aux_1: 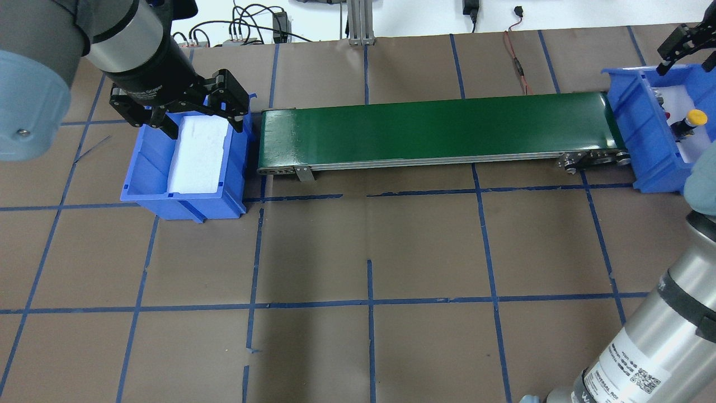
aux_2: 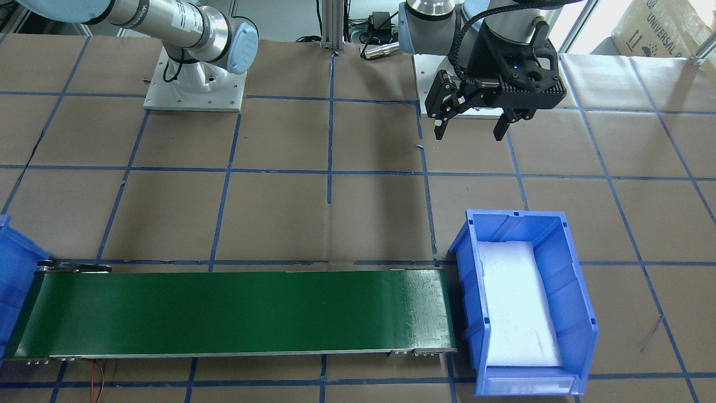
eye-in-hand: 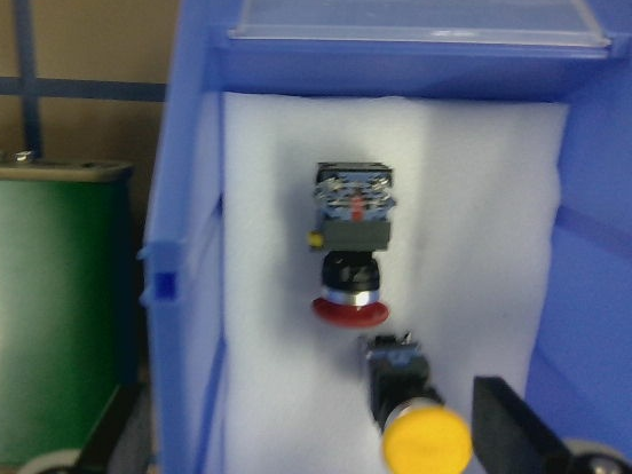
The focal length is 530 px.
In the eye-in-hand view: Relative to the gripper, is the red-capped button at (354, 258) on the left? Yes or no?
No.
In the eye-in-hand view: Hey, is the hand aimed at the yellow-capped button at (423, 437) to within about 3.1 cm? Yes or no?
No.
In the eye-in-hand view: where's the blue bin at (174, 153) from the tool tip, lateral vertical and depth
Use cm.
4.4 cm to the left, then 7.0 cm up, then 3.3 cm forward.
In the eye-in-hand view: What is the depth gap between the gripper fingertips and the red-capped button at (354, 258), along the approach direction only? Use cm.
Approx. 9.9 cm.
